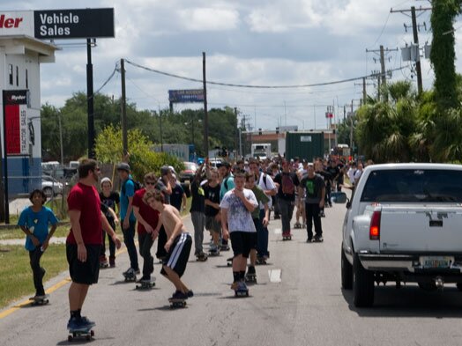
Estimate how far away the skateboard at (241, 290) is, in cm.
1448.4
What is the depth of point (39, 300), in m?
14.422
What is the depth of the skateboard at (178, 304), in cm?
1355.5
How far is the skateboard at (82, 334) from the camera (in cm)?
1124.2
